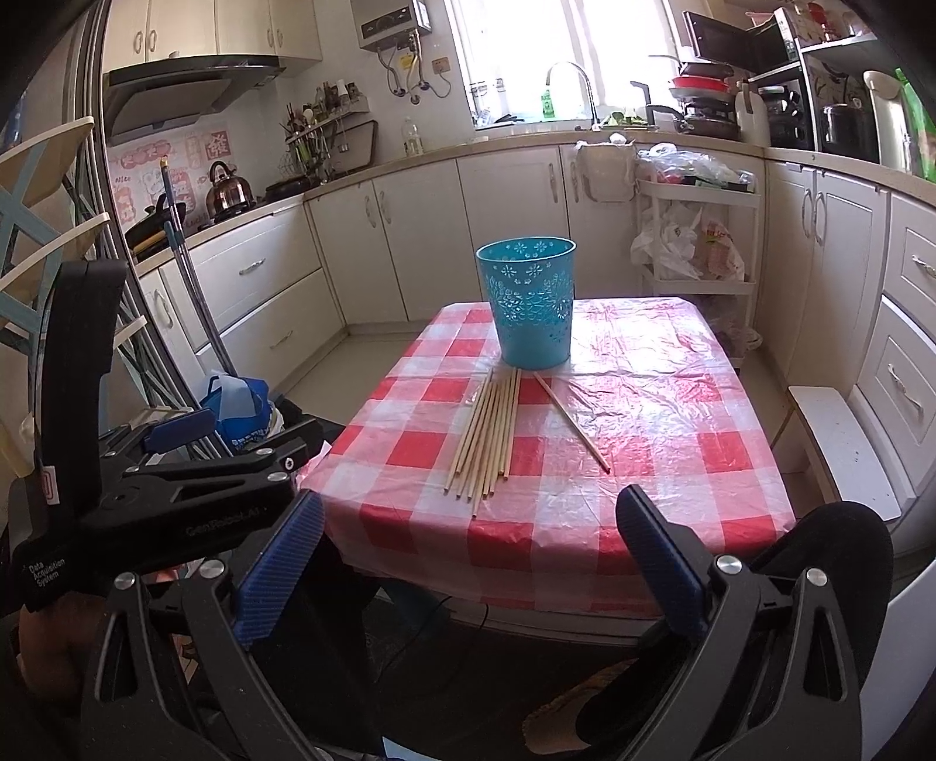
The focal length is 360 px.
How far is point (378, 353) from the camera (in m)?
1.575
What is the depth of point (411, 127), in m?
1.451
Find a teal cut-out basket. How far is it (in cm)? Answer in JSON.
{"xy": [527, 281], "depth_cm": 40.8}
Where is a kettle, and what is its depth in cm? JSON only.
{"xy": [229, 196], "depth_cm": 119.5}
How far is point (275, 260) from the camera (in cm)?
128.0
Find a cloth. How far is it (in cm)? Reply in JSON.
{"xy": [648, 381], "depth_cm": 42.4}
